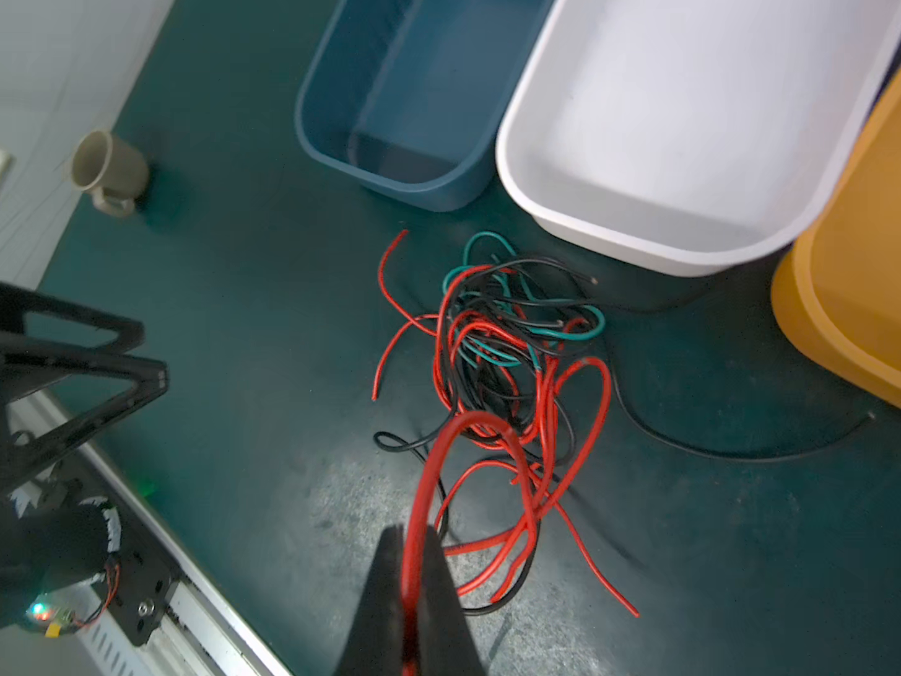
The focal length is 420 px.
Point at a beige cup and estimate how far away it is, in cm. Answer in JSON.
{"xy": [109, 168], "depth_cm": 43.3}
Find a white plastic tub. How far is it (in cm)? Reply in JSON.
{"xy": [692, 104], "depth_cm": 27.7}
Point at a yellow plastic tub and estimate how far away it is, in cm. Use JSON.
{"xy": [877, 285], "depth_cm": 22.6}
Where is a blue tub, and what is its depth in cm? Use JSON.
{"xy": [435, 24], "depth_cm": 36.7}
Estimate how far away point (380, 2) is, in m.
0.353
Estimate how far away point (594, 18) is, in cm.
29.6
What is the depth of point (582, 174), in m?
0.297
